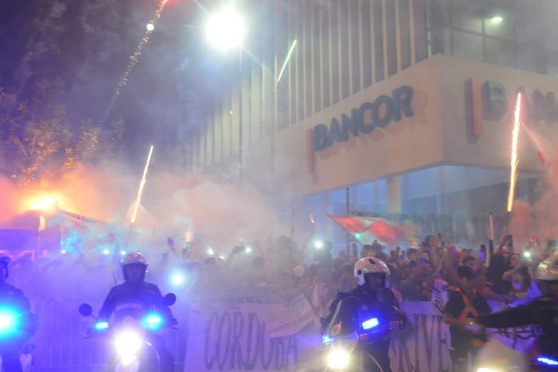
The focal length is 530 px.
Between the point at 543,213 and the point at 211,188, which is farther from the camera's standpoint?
the point at 211,188

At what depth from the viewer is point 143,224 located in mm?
21740

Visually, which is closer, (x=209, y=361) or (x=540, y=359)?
(x=540, y=359)

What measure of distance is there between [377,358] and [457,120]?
15.4 m

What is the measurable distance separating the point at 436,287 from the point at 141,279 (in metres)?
4.50

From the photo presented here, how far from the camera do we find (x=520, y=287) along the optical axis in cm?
905

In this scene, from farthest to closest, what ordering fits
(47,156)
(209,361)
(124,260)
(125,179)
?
(125,179) > (47,156) > (209,361) > (124,260)

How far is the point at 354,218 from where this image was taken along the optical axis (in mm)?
14183

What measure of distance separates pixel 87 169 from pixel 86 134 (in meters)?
1.87

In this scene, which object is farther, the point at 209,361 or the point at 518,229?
the point at 518,229

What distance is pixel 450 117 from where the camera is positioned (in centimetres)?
1825

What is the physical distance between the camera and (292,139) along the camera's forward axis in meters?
27.4

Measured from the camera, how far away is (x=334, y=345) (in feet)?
14.1

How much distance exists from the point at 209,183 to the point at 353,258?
25067 mm

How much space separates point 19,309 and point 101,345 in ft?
10.9

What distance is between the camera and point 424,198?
82.2ft

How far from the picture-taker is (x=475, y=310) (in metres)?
6.84

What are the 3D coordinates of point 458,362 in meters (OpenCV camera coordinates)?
(2.29, 2.26, 6.91)

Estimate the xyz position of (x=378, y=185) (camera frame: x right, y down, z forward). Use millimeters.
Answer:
(4423, -11, 24019)

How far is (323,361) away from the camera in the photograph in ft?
26.1

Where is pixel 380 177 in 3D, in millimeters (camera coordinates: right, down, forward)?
(3862, -311, 20727)

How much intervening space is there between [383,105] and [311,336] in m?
13.9

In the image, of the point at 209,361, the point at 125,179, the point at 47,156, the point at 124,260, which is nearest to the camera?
the point at 124,260
